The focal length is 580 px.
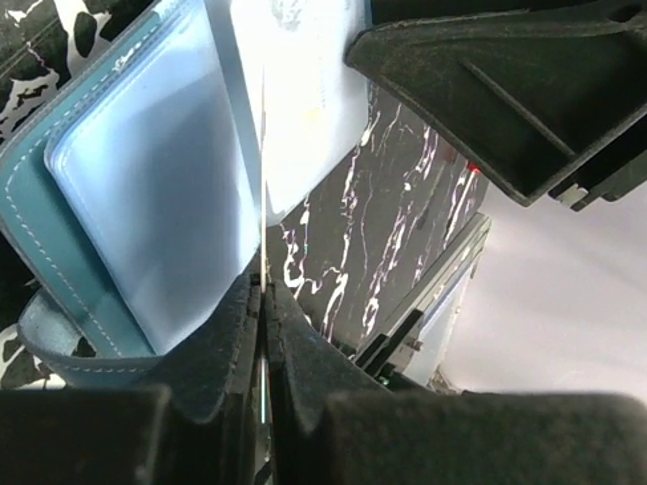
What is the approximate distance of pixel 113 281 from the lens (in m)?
0.141

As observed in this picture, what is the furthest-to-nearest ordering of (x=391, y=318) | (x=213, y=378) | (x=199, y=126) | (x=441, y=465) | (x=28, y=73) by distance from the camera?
(x=391, y=318) > (x=199, y=126) > (x=28, y=73) > (x=213, y=378) > (x=441, y=465)

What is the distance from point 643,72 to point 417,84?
0.067 meters

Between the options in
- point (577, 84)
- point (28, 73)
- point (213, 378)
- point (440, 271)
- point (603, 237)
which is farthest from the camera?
point (603, 237)

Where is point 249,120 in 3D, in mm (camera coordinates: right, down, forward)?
(-23, -37, 172)

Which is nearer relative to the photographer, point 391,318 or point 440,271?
point 391,318

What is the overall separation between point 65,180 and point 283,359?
6.2 cm

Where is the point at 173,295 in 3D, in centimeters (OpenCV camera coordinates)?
(-4.5, 1.6, 16.8)

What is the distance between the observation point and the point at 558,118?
0.635 feet

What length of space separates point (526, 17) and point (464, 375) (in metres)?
0.716

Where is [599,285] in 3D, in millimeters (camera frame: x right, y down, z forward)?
(304, 46, 668)

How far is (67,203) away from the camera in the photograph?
120 mm

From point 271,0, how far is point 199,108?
0.035 meters

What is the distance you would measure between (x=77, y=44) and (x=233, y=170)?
0.065 metres

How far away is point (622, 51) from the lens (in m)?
0.176

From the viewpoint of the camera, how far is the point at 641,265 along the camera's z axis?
0.633m

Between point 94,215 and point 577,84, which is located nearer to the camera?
point 94,215

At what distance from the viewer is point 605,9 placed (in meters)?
0.171

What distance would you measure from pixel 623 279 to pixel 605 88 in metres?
0.529

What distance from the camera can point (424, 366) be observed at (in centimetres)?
72.4

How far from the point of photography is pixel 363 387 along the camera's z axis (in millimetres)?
81

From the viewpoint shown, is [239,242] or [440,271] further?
[440,271]

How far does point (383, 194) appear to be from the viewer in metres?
0.350
